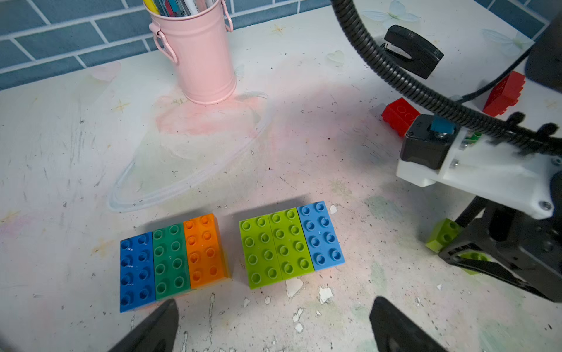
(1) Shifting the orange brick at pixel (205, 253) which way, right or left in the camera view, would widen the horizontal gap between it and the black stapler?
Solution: left
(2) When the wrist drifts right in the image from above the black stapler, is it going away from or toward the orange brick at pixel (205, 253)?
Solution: away from
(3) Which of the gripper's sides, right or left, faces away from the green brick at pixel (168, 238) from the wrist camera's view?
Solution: right
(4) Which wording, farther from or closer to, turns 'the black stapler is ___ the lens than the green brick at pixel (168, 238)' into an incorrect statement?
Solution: closer to
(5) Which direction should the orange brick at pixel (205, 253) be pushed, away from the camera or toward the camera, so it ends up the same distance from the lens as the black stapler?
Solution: away from the camera
